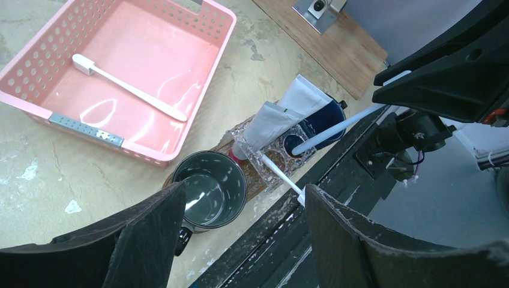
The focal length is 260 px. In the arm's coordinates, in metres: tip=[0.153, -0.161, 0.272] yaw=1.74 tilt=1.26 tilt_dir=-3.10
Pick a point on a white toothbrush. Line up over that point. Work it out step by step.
White toothbrush: at (83, 63)
Going straight down, the gripper lands at: (185, 228)
Gap right in the picture ≈ -0.177 m
Gap up in the picture ≈ 0.225 m
Picture right, in the arm's axes = (cos(yaw), sin(yaw)) = (cos(1.74), sin(1.74)) = (-0.168, 0.986)
Picture up, in the arm's axes = (-sin(yaw), cos(yaw)) = (-0.986, -0.168)
Move = gap right · picture right + gap up · picture up = -0.177 · (-0.168, 0.986) + 0.225 · (-0.986, -0.168) = (-0.192, -0.212) m
New position = tip + move = (0.153, -0.161) + (-0.192, -0.212) = (-0.039, -0.373) m
Distance to move = √((-0.192)² + (-0.212)²) = 0.286 m
Already lined up (within 0.02 m)? 0.286 ≥ 0.02, so no
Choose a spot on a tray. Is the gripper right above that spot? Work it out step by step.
Tray: at (152, 42)
Going straight down, the gripper lands at: (185, 228)
Gap right in the picture ≈ -0.093 m
Gap up in the picture ≈ 0.314 m
Picture right, in the arm's axes = (cos(yaw), sin(yaw)) = (cos(1.74), sin(1.74)) = (-0.168, 0.986)
Picture up, in the arm's axes = (-sin(yaw), cos(yaw)) = (-0.986, -0.168)
Move = gap right · picture right + gap up · picture up = -0.093 · (-0.168, 0.986) + 0.314 · (-0.986, -0.168) = (-0.294, -0.144) m
New position = tip + move = (0.153, -0.161) + (-0.294, -0.144) = (-0.141, -0.305) m
Distance to move = √((-0.294)² + (-0.144)²) = 0.327 m
Lined up (within 0.02 m)? 0.327 ≥ 0.02, so no
